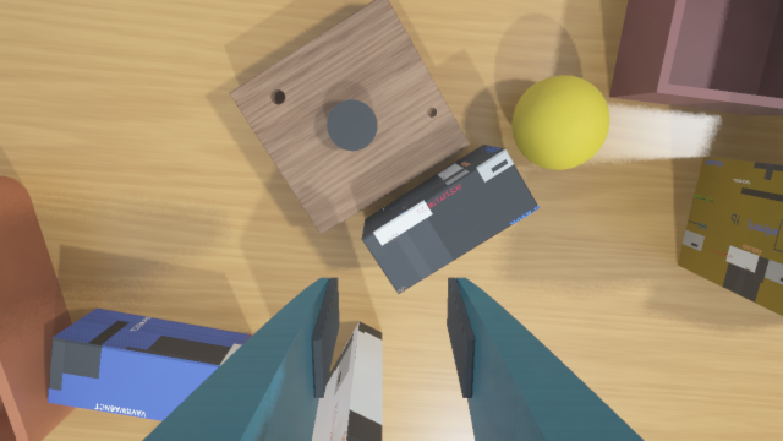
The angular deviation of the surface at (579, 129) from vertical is 82°.
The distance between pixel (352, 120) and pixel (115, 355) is 6.0 inches.
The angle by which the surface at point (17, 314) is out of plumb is 0°.
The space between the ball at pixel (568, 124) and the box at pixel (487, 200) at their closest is 0.4 inches.
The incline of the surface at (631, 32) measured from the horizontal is 90°.
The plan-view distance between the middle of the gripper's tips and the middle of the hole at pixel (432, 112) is 2.2 inches.
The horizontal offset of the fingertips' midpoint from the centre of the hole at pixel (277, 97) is 3.0 inches.
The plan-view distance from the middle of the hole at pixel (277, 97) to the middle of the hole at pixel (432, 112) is 2.7 inches.
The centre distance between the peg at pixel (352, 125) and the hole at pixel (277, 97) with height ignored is 1.4 inches.
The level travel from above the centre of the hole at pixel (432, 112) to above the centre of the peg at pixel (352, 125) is 1.4 inches.
